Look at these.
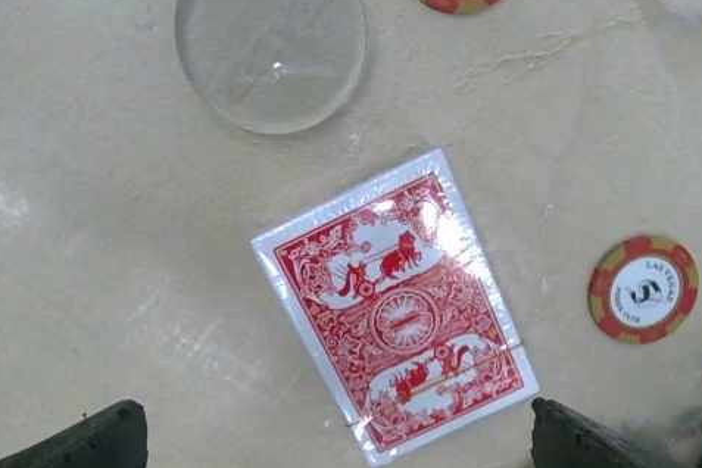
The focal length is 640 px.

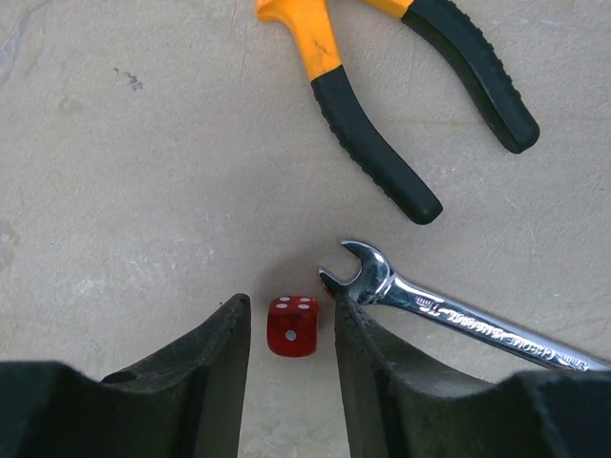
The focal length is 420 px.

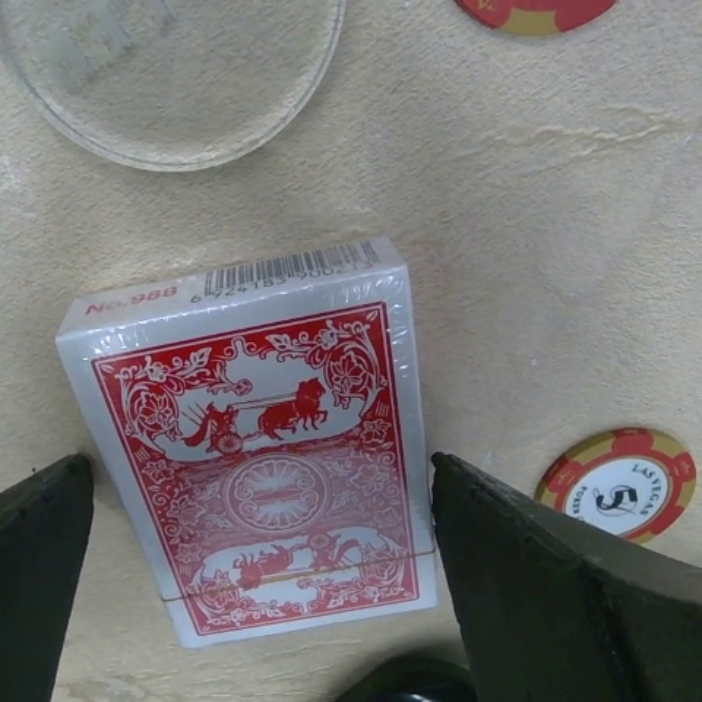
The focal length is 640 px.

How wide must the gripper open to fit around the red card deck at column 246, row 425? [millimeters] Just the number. 64
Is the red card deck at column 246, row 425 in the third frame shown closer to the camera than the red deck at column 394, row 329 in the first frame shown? Yes.
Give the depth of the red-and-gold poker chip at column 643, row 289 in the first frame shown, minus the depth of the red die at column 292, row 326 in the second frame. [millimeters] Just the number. 79
